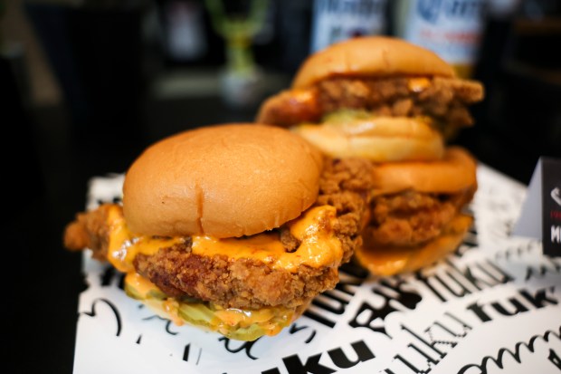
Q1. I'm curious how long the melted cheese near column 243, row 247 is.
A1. Somewhere around 0.113 m.

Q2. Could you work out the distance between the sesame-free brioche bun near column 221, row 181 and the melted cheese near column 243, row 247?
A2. That's roughly 0.034 m.

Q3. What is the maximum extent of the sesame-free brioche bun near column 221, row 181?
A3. 0.098 m or so.

